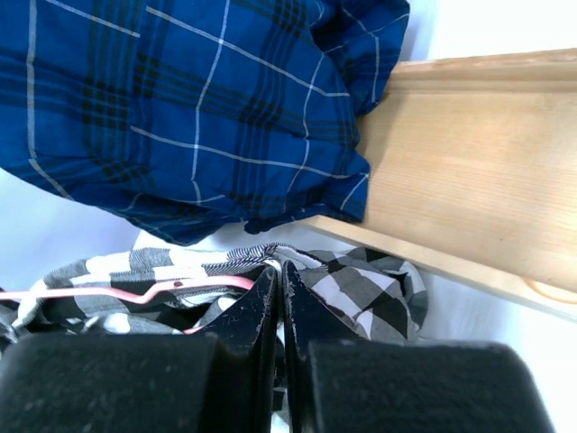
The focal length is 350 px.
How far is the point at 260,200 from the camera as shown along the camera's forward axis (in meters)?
0.38

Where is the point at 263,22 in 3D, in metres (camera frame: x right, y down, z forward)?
(-0.023, -0.182, 0.324)

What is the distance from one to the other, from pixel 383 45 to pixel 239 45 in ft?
0.72

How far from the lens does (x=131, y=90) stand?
299 mm

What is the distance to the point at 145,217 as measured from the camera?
377mm

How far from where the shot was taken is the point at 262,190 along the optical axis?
0.38m

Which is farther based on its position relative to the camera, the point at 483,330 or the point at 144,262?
the point at 483,330

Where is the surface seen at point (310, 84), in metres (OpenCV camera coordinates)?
(0.025, -0.152, 0.396)

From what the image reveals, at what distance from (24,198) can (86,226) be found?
0.13 m

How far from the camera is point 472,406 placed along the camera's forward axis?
0.100 feet

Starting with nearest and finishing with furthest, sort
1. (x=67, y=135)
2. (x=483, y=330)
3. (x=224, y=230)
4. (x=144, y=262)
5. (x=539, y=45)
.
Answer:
(x=144, y=262) → (x=67, y=135) → (x=483, y=330) → (x=539, y=45) → (x=224, y=230)

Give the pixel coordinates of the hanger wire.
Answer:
[135, 294]

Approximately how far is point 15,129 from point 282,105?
229 millimetres

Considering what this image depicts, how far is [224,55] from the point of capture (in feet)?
1.02

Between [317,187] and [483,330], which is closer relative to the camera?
[483,330]

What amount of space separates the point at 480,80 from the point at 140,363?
46.4cm

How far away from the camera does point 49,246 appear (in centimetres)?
76.3

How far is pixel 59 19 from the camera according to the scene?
0.822 feet
